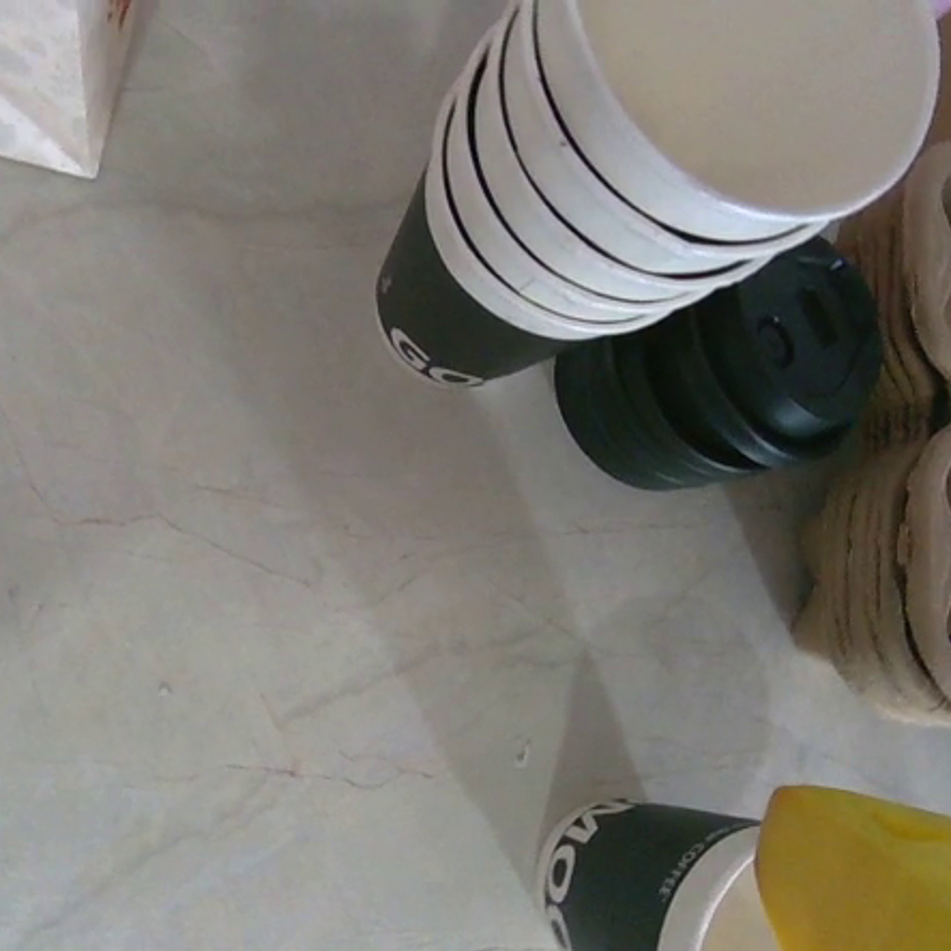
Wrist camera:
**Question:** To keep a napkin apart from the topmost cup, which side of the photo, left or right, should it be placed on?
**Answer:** left

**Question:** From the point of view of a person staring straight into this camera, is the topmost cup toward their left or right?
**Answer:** left

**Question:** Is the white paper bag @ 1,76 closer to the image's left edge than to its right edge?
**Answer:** yes

